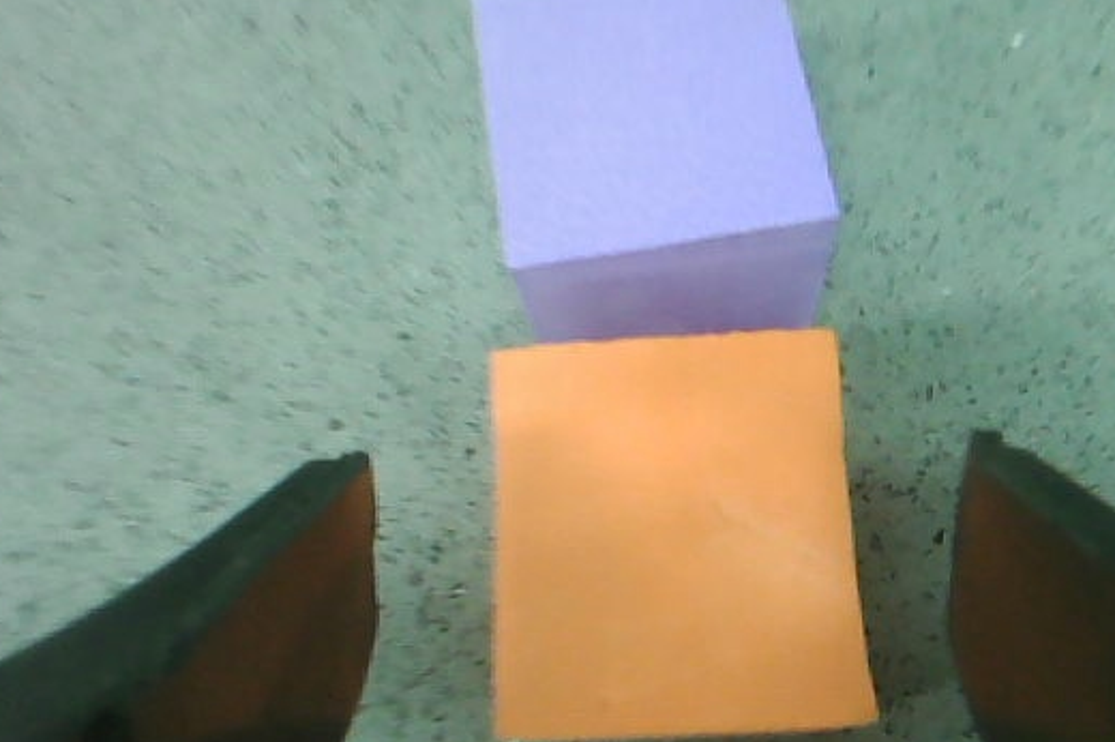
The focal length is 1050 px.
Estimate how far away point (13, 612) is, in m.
0.22
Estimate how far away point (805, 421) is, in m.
0.17
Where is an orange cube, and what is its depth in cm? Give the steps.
Position in the image: (680, 590)
Edge pixels: (666, 336), (687, 735)
Size in the image = √((687 - 666)² + (735 - 336)²) = 400 px
Actual size ≈ 6.2 cm
Depth = focal length · actual size / size in the image = 1050 · 6.2 / 400 = 16.3 cm
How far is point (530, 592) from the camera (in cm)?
16.4
